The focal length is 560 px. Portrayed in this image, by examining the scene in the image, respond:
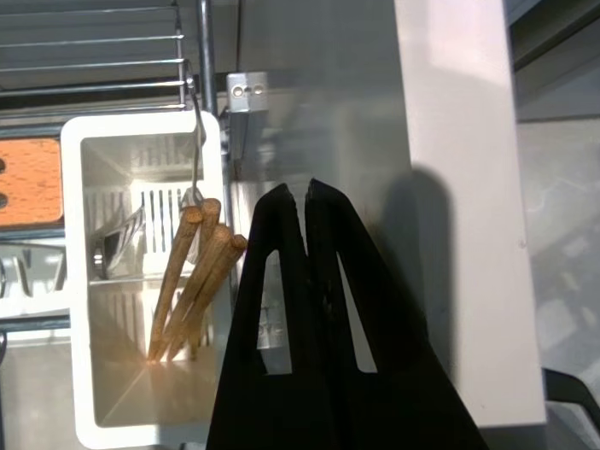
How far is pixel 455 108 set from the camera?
0.103 metres

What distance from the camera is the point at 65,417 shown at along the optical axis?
76.7cm

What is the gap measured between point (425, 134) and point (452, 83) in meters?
0.011

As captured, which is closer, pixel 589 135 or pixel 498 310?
pixel 498 310

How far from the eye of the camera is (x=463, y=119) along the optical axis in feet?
0.336

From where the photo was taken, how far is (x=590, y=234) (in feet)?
3.074

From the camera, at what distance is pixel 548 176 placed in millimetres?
914

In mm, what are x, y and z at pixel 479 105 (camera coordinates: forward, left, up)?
(103, -32, 22)

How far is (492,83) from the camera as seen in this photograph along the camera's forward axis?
0.104 m

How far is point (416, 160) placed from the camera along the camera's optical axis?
0.101m

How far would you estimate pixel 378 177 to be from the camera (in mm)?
117

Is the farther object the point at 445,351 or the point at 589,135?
the point at 589,135

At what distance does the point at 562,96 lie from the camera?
77.5 centimetres

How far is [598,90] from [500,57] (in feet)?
2.527

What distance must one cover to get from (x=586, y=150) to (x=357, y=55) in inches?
36.06

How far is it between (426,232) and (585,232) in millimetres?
944

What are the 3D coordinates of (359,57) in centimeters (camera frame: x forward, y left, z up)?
(12.7, -1.3, 3.8)

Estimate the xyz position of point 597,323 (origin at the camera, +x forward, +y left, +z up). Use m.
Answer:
(0.949, -0.489, -0.164)

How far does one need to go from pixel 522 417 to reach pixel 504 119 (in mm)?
52
